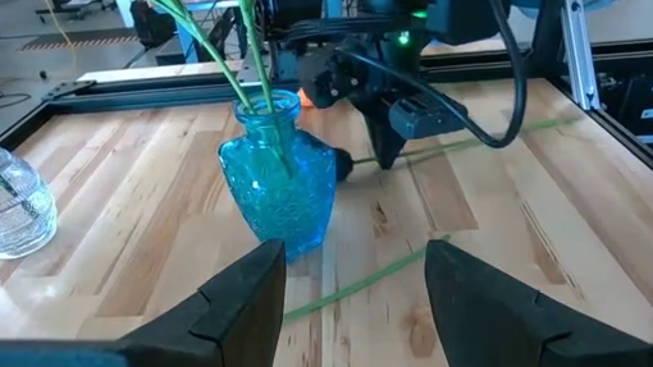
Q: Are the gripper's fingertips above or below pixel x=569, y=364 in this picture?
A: Above.
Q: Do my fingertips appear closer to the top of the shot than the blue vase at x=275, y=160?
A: No.
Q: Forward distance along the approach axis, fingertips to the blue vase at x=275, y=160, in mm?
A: 180 millimeters.
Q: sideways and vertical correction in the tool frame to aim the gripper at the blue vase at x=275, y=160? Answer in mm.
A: Left by 43 millimeters / down by 24 millimeters.
